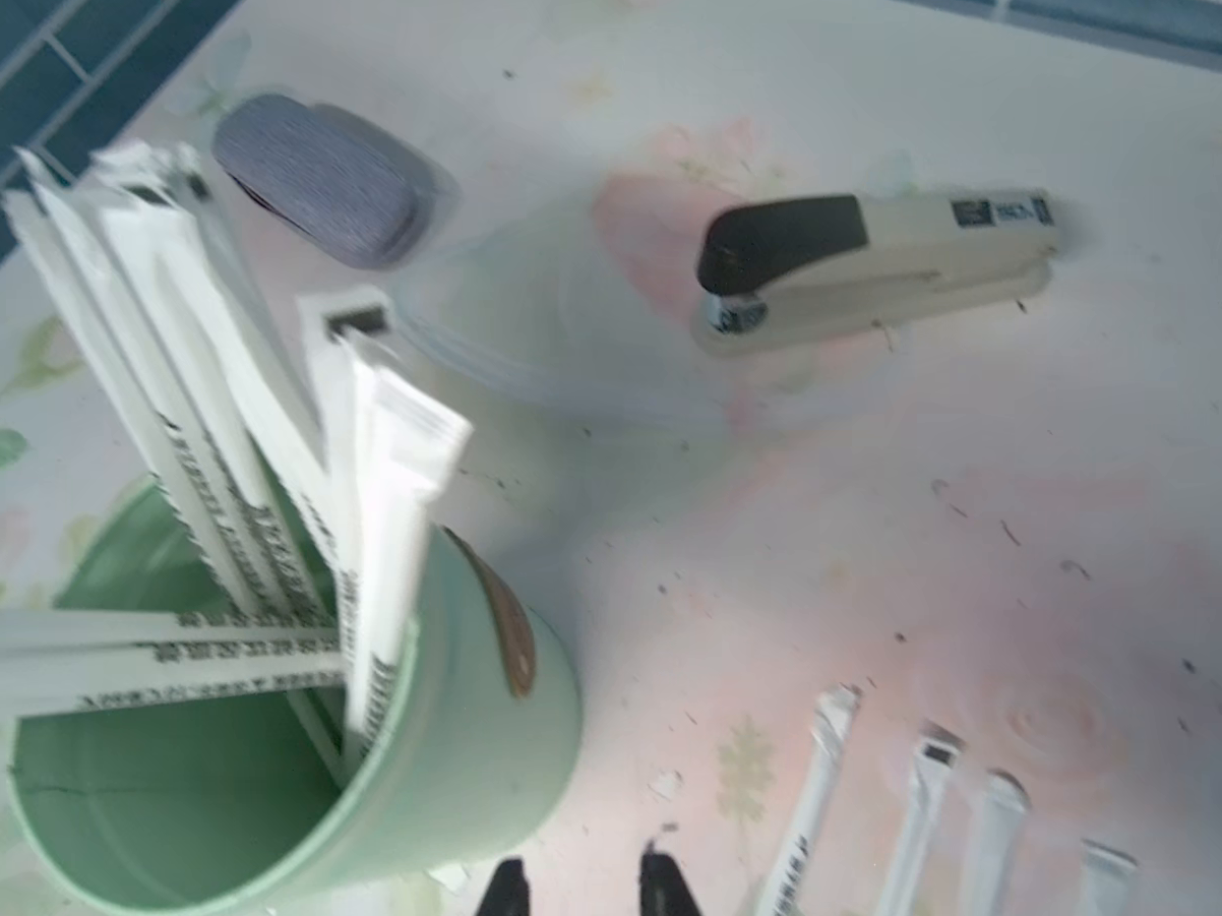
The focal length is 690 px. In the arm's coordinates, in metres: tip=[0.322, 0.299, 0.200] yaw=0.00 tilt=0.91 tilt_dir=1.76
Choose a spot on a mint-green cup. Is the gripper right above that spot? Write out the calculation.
Mint-green cup: pixel (183, 807)
Going straight down, the gripper lands at: (687, 852)
Offset right in the image ≈ -0.130 m
Offset up in the image ≈ 0.010 m
Image right, in the arm's axes = (cos(yaw), sin(yaw)) = (cos(0.00), sin(0.00)) = (1.000, 0.000)
Image up, in the arm's axes = (-sin(yaw), cos(yaw)) = (0.000, 1.000)
Move = offset right * image right + offset up * image up = -0.130 * (1.000, 0.000) + 0.010 * (0.000, 1.000) = (-0.130, 0.010) m
New position = tip + move = (0.322, 0.299) + (-0.130, 0.010) = (0.192, 0.309) m
Distance to move = sqrt((-0.130)^2 + 0.010^2) = 0.130 m
Lined up (within 0.02 m)? 0.130 >= 0.02, so no
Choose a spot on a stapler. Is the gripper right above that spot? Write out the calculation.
Stapler: pixel (827, 264)
Going straight down, the gripper lands at: (687, 852)
Offset right in the image ≈ 0.074 m
Offset up in the image ≈ 0.209 m
Image right, in the arm's axes = (cos(yaw), sin(yaw)) = (cos(0.00), sin(0.00)) = (1.000, 0.000)
Image up, in the arm's axes = (-sin(yaw), cos(yaw)) = (0.000, 1.000)
Move = offset right * image right + offset up * image up = 0.074 * (1.000, 0.000) + 0.209 * (0.000, 1.000) = (0.074, 0.209) m
New position = tip + move = (0.322, 0.299) + (0.074, 0.209) = (0.396, 0.508) m
Distance to move = sqrt(0.074^2 + 0.209^2) = 0.222 m
Lined up (within 0.02 m)? 0.222 >= 0.02, so no
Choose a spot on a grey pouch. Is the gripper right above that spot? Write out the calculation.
Grey pouch: pixel (305, 168)
Going straight down, the gripper lands at: (687, 852)
Offset right in the image ≈ -0.198 m
Offset up in the image ≈ 0.332 m
Image right, in the arm's axes = (cos(yaw), sin(yaw)) = (cos(0.00), sin(0.00)) = (1.000, 0.000)
Image up, in the arm's axes = (-sin(yaw), cos(yaw)) = (0.000, 1.000)
Move = offset right * image right + offset up * image up = -0.198 * (1.000, 0.000) + 0.332 * (0.000, 1.000) = (-0.198, 0.332) m
New position = tip + move = (0.322, 0.299) + (-0.198, 0.332) = (0.124, 0.631) m
Distance to move = sqrt((-0.198)^2 + 0.332^2) = 0.387 m
Lined up (within 0.02 m)? 0.387 >= 0.02, so no
